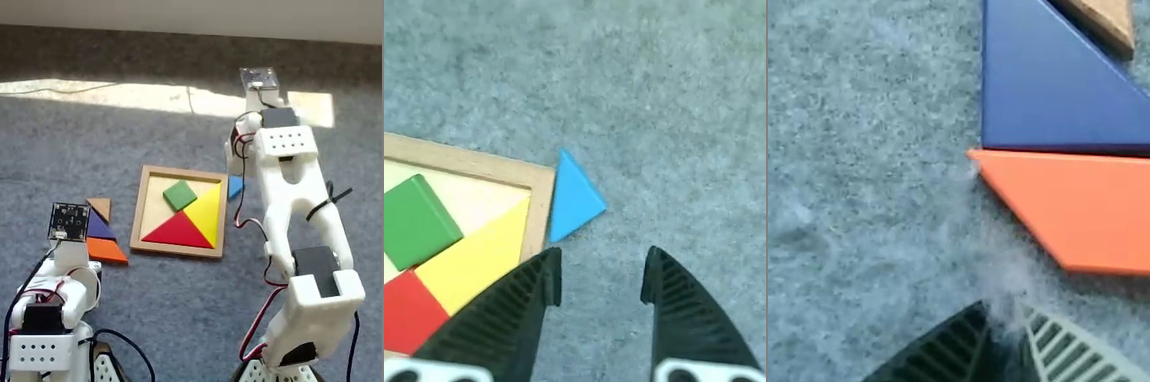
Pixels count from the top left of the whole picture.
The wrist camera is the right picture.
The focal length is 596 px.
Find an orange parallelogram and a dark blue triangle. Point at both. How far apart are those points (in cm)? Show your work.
Orange parallelogram: at (1130, 218), depth ~ 12.5 cm
Dark blue triangle: at (1052, 78), depth ~ 13.1 cm
Difference in the image plane ~ 3.5 cm
Depth difference = 13.1 - 12.5 = 0.6 cm
Total distance = sqrt(difference in the image plane**2 + depth difference**2) = sqrt(3.5**2 + 0.6**2) = 3.6 cm
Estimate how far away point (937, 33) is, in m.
0.14
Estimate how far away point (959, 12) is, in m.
0.14
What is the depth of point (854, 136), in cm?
14.0
